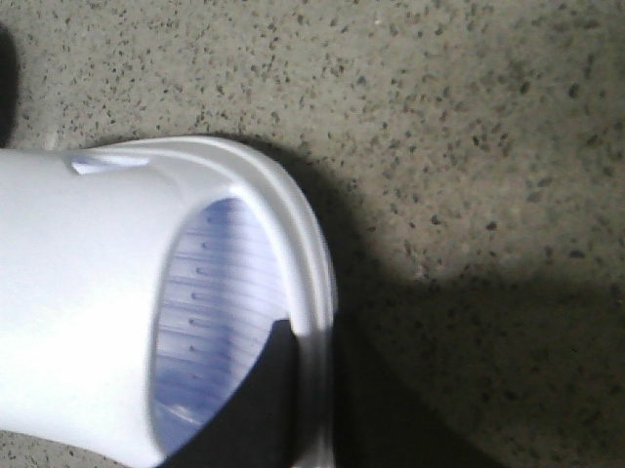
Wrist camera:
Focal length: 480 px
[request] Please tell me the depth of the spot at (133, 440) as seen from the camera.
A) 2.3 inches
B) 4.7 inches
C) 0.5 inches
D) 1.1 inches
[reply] B) 4.7 inches
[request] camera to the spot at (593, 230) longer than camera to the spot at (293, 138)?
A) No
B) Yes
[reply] A) No
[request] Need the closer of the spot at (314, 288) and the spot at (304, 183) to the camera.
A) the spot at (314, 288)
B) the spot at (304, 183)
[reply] A) the spot at (314, 288)
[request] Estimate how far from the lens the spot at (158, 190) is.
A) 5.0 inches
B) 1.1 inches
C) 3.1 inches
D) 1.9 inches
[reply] A) 5.0 inches
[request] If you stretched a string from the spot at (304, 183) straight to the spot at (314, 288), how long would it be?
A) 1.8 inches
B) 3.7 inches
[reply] A) 1.8 inches
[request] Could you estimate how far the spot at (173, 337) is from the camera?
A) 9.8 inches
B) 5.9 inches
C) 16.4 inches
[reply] B) 5.9 inches
